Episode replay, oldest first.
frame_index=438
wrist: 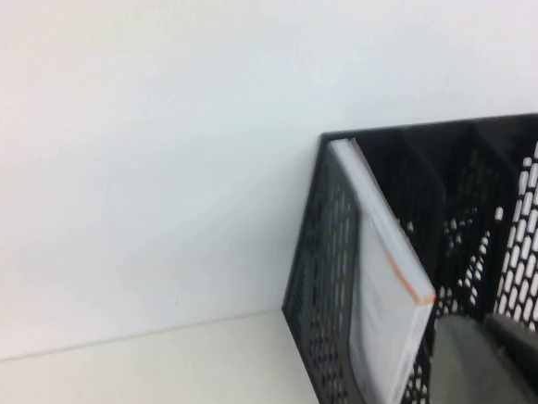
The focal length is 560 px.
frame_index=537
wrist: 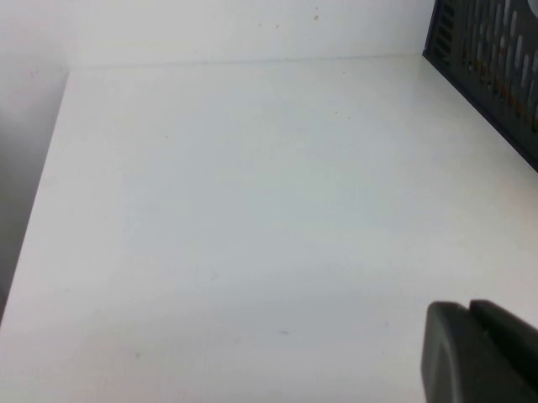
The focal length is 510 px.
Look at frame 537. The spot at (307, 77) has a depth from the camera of 57 cm.
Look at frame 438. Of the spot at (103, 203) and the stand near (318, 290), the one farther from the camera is the stand near (318, 290).
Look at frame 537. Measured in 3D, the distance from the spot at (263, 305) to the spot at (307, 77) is 33 cm.
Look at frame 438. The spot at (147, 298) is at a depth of 63 cm.
